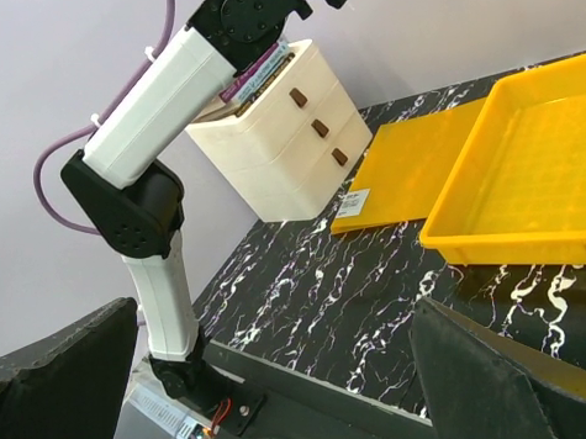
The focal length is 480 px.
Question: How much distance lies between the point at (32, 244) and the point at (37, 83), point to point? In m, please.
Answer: Approx. 0.295 metres.

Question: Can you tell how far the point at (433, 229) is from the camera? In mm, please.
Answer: Approx. 651 millimetres.

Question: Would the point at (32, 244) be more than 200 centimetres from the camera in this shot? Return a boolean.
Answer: False

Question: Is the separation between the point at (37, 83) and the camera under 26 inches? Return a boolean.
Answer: False

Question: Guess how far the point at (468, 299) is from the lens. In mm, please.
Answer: Approx. 605 millimetres.

